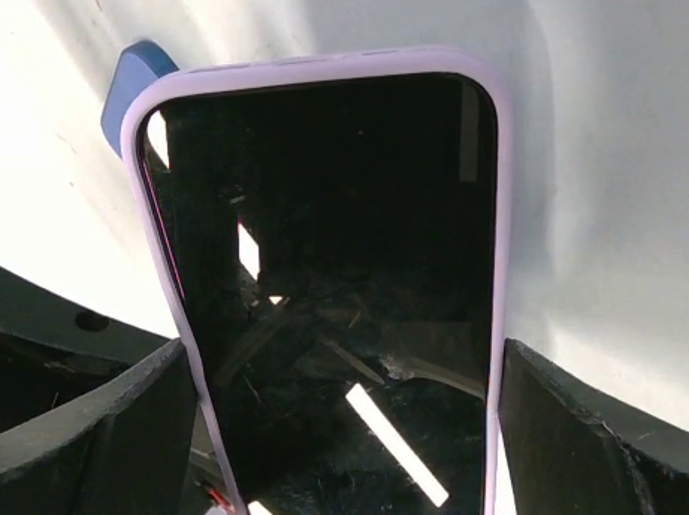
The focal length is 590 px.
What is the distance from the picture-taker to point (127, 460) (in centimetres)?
9.5

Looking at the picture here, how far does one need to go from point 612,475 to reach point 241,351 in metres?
0.096

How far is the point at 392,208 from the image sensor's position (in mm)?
135

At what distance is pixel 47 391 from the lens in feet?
0.586

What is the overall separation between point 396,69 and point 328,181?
28 millimetres

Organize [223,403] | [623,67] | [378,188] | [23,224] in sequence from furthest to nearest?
[23,224] > [223,403] > [378,188] > [623,67]

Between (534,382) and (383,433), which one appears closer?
(534,382)

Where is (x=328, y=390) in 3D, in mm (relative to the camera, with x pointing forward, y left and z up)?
(156, 4, -36)

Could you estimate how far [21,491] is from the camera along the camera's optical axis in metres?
0.066

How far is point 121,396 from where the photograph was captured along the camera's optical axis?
0.328ft

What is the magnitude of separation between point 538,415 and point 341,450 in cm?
7.3

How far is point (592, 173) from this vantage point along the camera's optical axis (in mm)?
128

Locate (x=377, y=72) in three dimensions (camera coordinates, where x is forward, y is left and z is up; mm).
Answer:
(121, -7, 38)

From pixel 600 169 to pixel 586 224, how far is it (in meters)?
0.016

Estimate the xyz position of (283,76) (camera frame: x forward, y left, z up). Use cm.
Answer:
(12.0, 1.2, 3.7)

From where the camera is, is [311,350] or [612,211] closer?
[612,211]

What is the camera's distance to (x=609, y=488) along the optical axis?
0.078 meters

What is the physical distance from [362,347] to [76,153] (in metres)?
0.230

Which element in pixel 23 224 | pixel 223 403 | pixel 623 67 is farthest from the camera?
pixel 23 224

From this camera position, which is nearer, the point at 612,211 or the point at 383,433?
the point at 612,211

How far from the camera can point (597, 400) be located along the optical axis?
9.5 cm

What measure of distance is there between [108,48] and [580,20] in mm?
181

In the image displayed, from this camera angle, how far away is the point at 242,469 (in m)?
0.166
